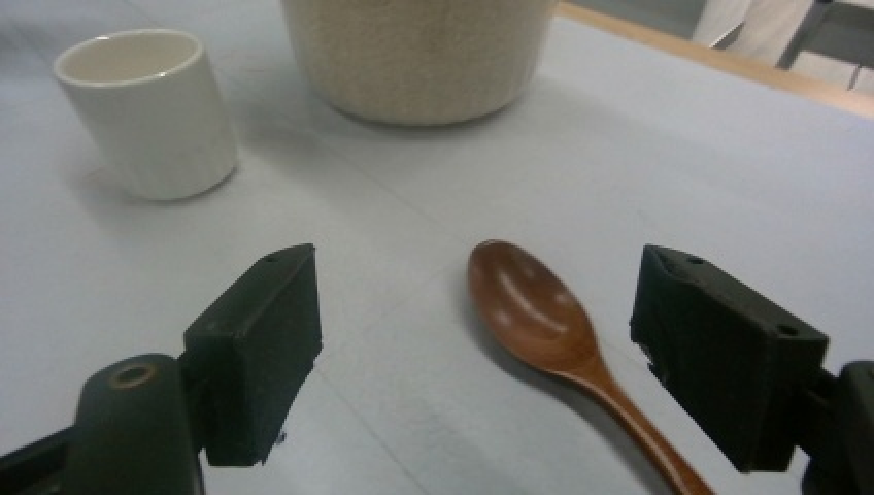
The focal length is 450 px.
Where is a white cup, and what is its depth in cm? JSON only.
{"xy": [126, 83], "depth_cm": 18.9}
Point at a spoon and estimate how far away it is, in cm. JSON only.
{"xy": [532, 312], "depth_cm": 17.9}
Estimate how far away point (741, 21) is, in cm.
190.3
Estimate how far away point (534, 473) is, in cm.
15.1
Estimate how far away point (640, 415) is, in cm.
15.5
